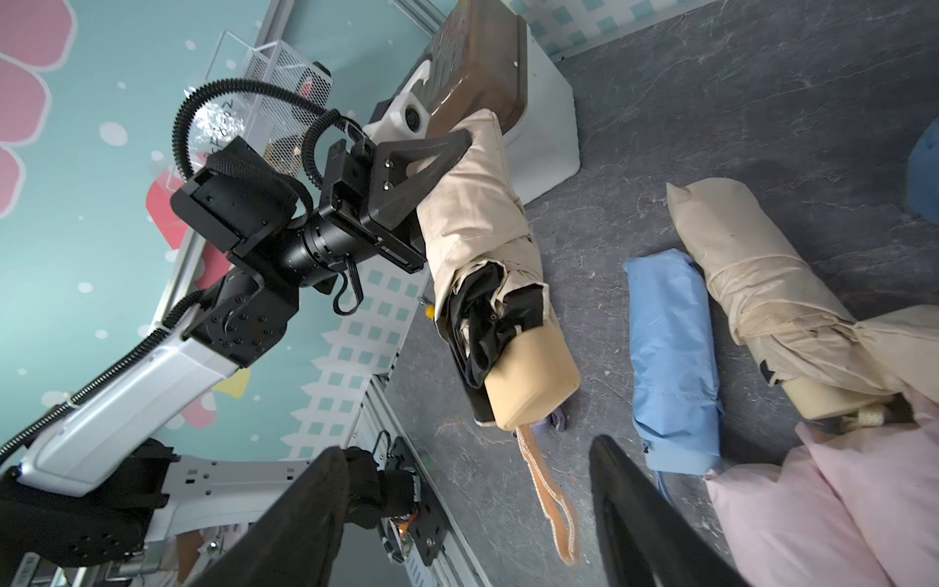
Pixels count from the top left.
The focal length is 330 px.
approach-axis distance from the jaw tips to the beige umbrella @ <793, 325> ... 12.6 centimeters.
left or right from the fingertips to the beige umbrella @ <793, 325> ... Right.
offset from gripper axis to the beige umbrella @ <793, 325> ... Right by 22.3 centimeters, then down by 3.4 centimeters.
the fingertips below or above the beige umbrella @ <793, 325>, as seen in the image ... Below.
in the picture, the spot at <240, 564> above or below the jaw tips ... Below.
